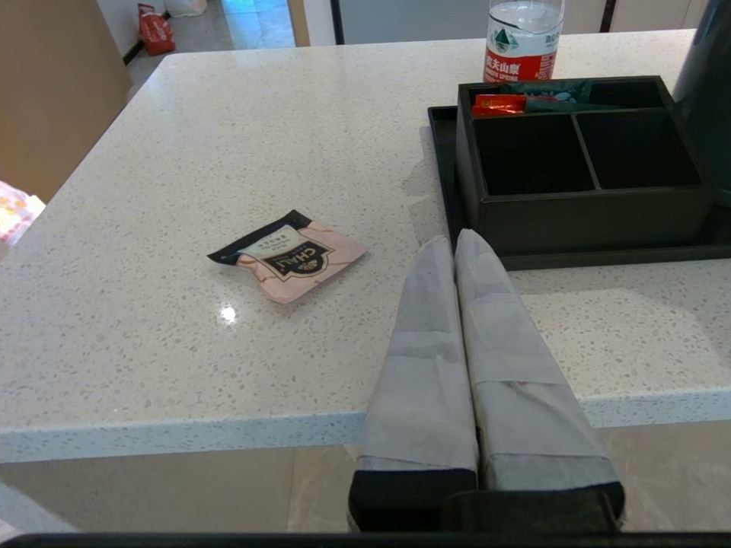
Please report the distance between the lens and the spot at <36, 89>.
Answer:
approximately 1877 millimeters
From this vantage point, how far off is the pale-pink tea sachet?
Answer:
approximately 384 millimeters
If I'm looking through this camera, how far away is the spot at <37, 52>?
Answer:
approximately 1901 millimeters
